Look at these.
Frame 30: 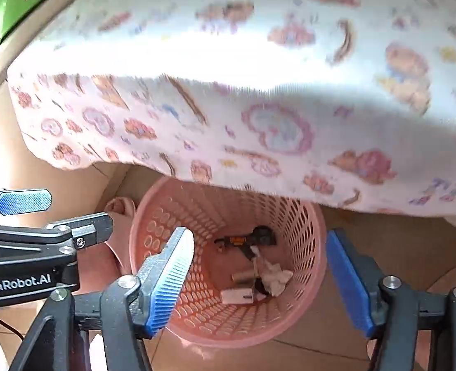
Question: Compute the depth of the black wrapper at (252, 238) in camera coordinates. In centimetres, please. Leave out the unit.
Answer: 49.0

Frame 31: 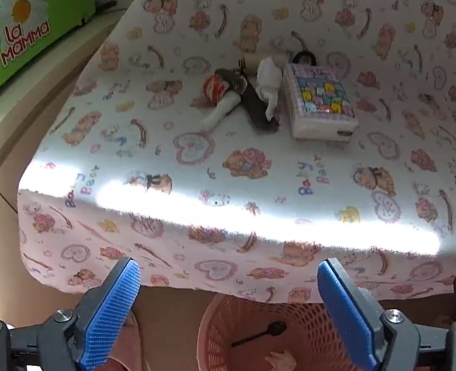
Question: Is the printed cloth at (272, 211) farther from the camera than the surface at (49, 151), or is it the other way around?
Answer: surface at (49, 151)

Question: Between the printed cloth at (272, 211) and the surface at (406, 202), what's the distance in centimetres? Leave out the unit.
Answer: 10.9

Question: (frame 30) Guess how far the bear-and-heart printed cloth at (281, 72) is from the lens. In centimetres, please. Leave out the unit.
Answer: 9.7

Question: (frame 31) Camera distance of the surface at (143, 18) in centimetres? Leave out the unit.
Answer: 24.3

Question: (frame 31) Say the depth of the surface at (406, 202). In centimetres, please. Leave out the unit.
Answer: 17.3

